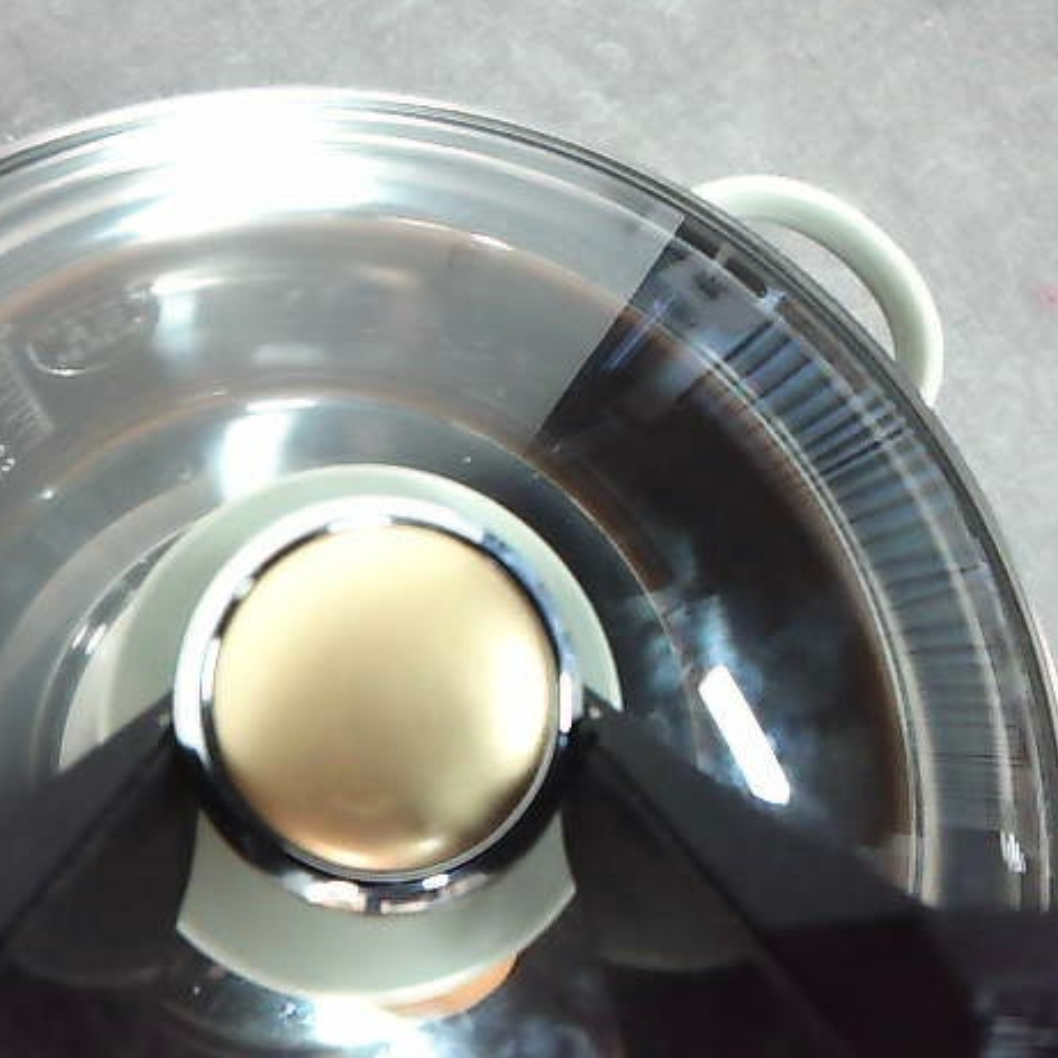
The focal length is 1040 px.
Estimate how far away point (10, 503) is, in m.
0.189
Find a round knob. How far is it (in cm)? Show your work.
Pixel: (389, 673)
Edge pixels: (384, 526), (384, 875)
Apparent size = 875 - 526 = 349 px
Actual size ≈ 3.6 cm
Depth = focal length × actual size / apparent size = 1040 × 3.6 / 349 = 10.7 cm
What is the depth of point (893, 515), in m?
0.180
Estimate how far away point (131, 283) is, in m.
0.183
